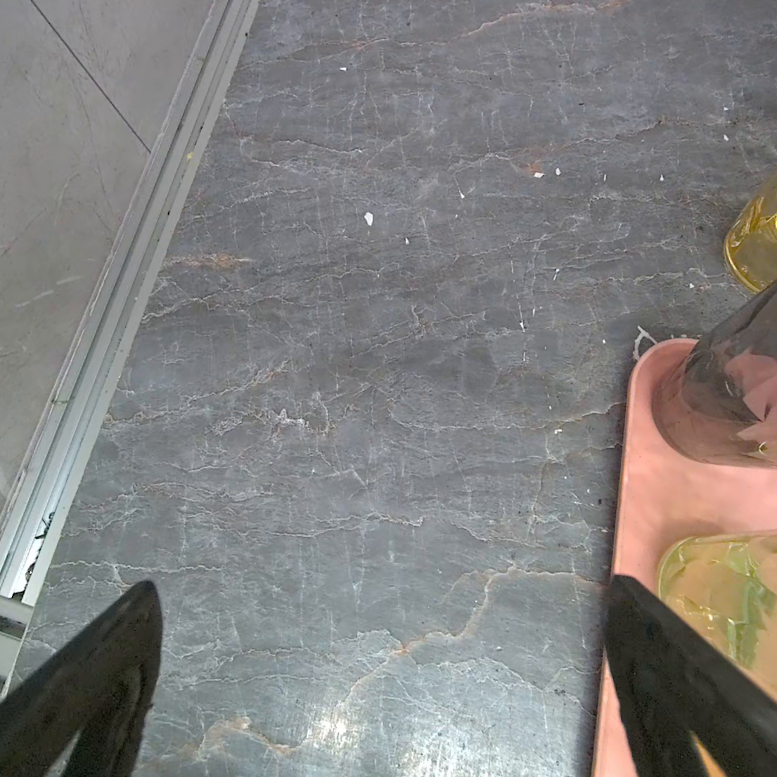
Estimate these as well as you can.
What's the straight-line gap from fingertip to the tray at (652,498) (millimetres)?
248 millimetres in a straight line.
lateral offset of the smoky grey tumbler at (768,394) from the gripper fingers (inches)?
It's 5.9 inches right.
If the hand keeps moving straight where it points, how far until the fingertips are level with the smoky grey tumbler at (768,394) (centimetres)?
9.0 centimetres in the pointing direction.
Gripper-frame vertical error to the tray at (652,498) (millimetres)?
Go 115 millimetres down.
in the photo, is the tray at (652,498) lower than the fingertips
No.
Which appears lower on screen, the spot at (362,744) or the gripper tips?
The spot at (362,744) is lower in the image.
